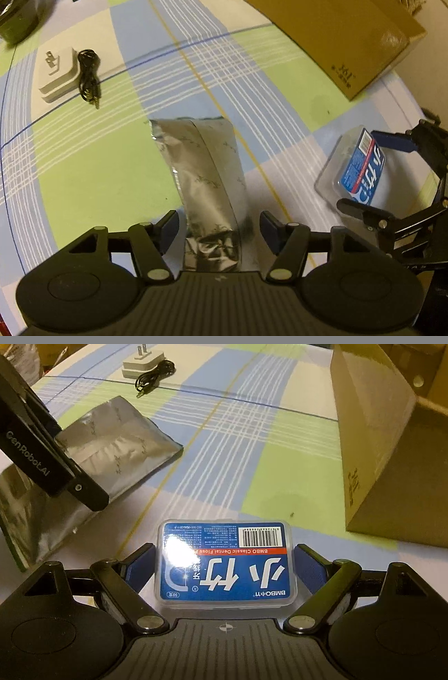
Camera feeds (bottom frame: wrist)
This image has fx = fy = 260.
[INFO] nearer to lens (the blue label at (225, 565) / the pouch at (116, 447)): The blue label
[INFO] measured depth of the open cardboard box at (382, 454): 149 millimetres
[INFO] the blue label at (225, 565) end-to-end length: 67 millimetres
